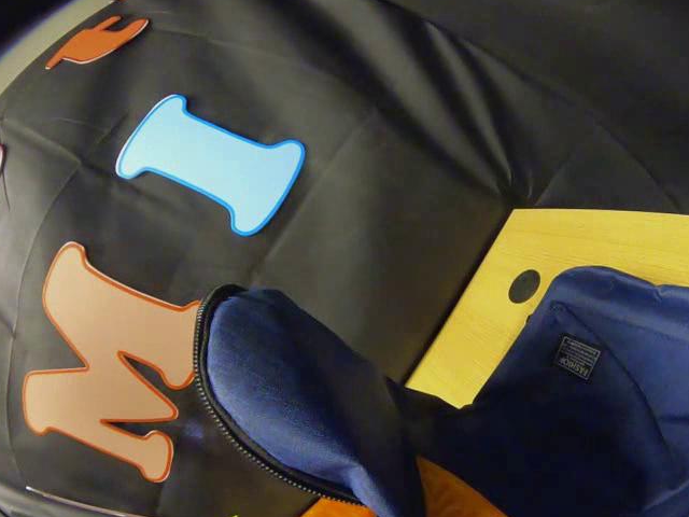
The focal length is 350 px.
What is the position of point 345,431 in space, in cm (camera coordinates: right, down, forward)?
(-0.2, 5.8, 9.0)

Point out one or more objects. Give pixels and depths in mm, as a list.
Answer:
- schoolbag [662, 404]: 133 mm

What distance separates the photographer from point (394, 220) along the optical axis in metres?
0.597

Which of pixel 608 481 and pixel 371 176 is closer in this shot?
pixel 608 481

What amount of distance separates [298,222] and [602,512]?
1.823 feet

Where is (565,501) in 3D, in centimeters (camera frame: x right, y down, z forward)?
(13.4, 16.8, 12.8)

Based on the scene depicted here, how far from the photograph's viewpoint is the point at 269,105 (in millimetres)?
549

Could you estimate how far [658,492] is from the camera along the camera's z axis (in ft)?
0.299

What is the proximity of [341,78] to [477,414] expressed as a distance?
645 mm

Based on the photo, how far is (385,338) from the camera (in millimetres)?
590

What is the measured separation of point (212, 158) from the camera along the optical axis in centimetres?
52.6

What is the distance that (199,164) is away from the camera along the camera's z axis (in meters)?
0.521

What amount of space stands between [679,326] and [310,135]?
22.82 inches

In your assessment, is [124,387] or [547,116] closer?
[124,387]

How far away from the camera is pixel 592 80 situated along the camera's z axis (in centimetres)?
51.0

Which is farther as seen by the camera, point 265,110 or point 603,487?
point 265,110

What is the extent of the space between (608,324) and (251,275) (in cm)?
48.3

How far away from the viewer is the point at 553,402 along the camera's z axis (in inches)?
8.03
